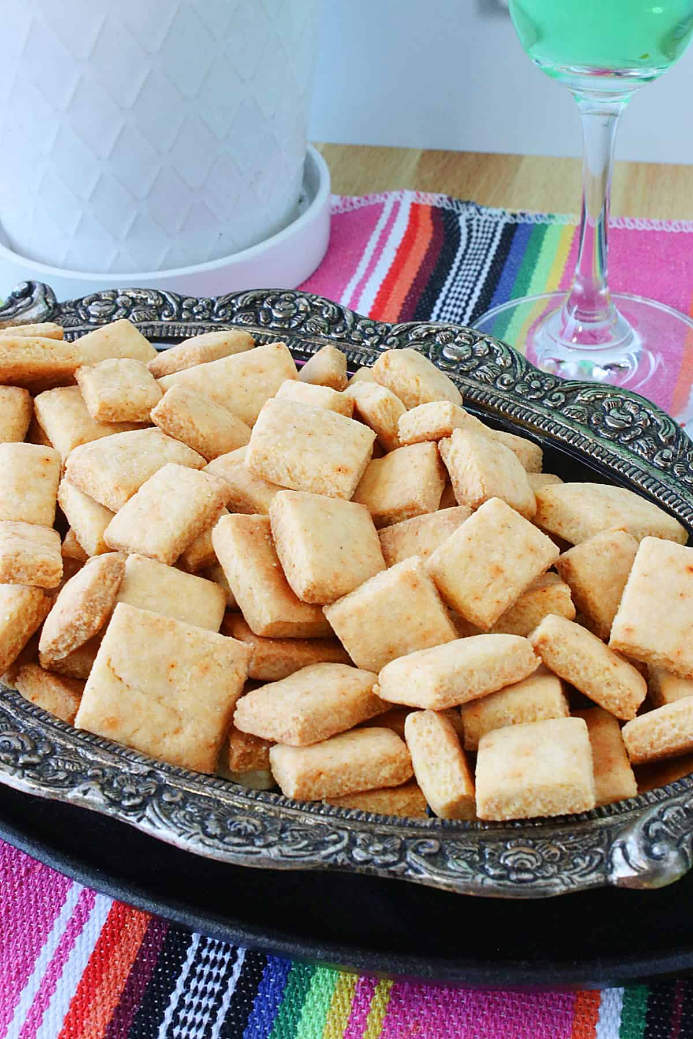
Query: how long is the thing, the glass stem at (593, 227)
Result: 78 millimetres
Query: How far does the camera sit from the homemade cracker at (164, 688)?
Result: 386 millimetres
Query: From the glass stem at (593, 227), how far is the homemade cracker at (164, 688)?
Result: 235 millimetres
